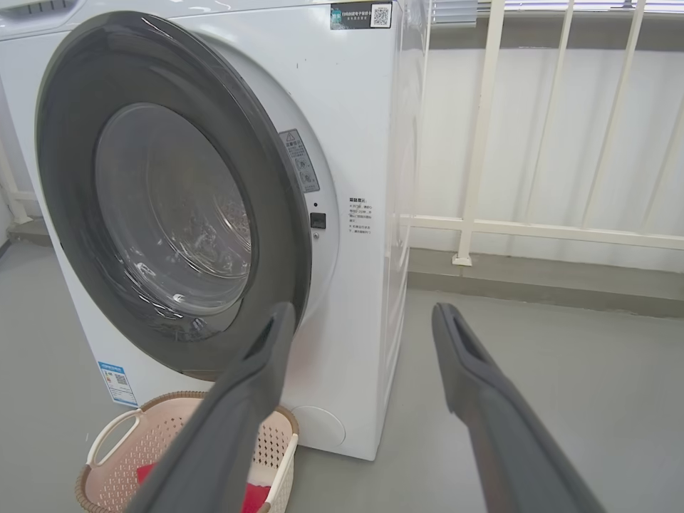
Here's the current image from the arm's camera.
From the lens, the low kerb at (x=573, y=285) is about 49.8 inches away.
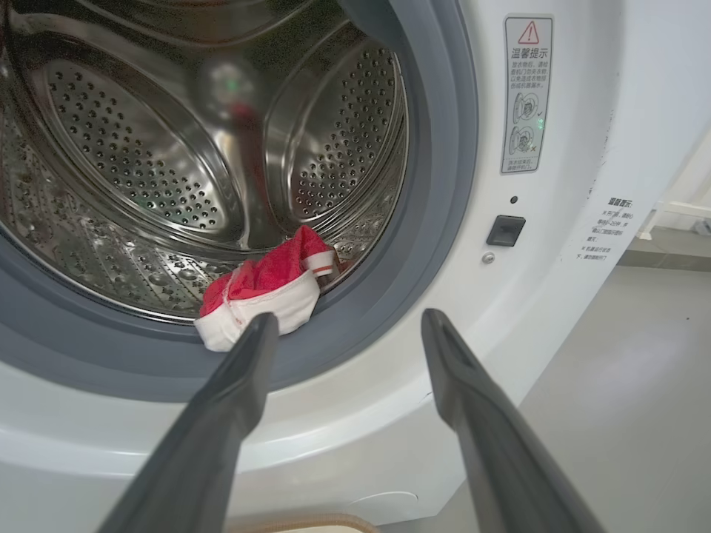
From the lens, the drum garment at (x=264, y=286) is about 11.4 inches away.
